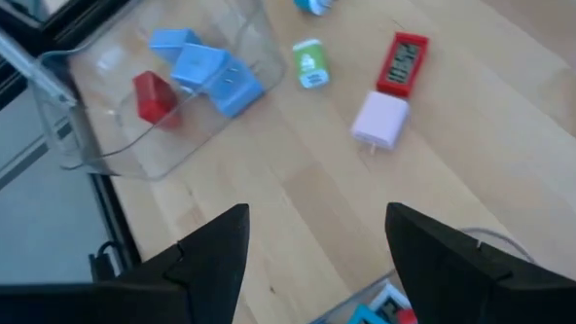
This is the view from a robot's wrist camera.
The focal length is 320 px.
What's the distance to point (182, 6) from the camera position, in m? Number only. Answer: 0.469
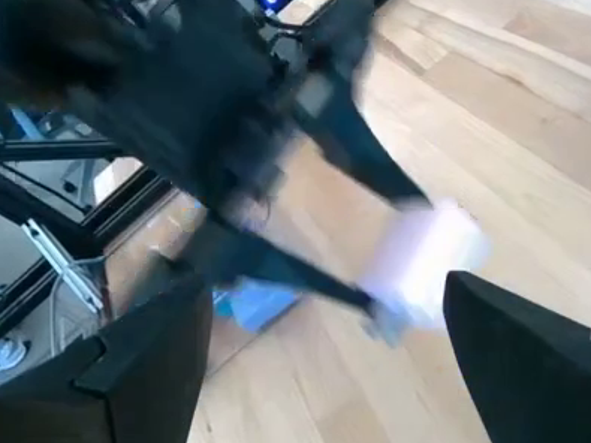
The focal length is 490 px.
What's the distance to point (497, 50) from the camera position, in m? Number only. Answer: 0.499
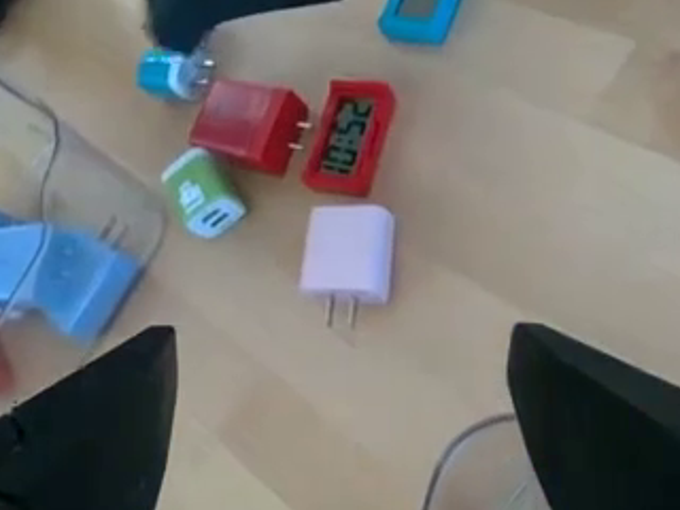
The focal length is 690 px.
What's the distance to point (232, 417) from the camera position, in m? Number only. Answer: 0.368
